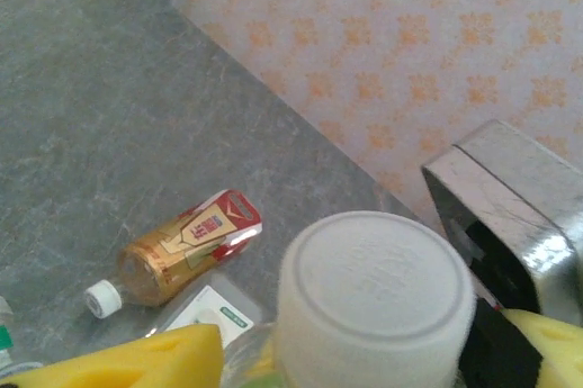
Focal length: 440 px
For the orange-label bottle seen at (181, 252), the width is 62 mm.
Of the white cap seen at (374, 303) and the orange-label bottle seen at (181, 252), the camera is farther from the orange-label bottle.
Lengthwise, the orange-label bottle seen at (181, 252) comes in at around 185 mm.
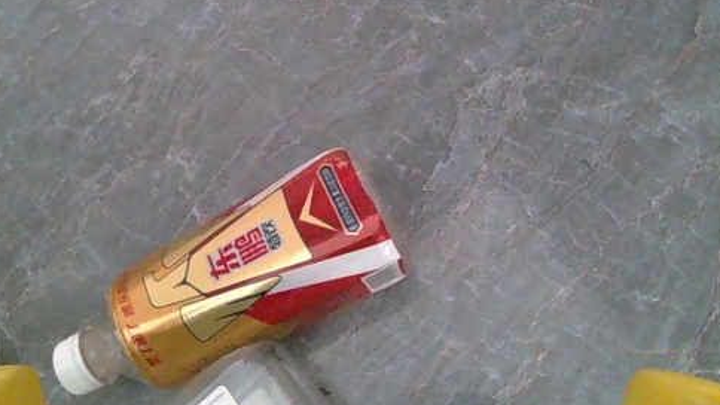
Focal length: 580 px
For the gold-and-red bottle seen at (241, 271), the width is 58 mm.
Lengthwise, the gold-and-red bottle seen at (241, 271) comes in at around 180 mm.
